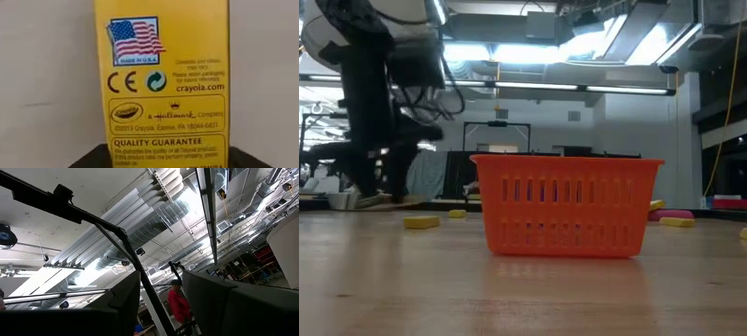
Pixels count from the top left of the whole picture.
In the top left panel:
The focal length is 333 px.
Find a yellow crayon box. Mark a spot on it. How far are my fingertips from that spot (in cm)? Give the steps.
Where the fingertips would meet: pixel (165, 159), depth ≈ 11.0 cm
Yellow crayon box: pixel (163, 120), depth ≈ 9.5 cm
Forward = object depth - fingertip depth = 9.5 - 11.0 = -1.5 cm
Right of the fingertips ≈ -0.2 cm
Down from the fingertips ≈ -1.4 cm
Distance = √(forward² + right² + down²) = √((-1.5)² + (-0.2)² + (-1.4)²) = 2.1 cm
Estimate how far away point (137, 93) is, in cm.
9.4
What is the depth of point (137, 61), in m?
0.09
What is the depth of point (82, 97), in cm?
12.8
